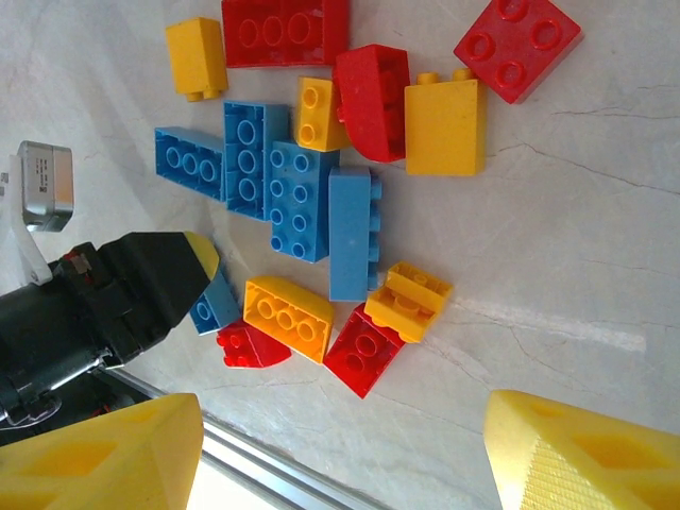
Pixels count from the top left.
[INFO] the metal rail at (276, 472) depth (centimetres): 35
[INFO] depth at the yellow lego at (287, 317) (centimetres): 26
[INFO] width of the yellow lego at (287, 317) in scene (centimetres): 4
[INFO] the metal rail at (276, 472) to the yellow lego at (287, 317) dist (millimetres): 172
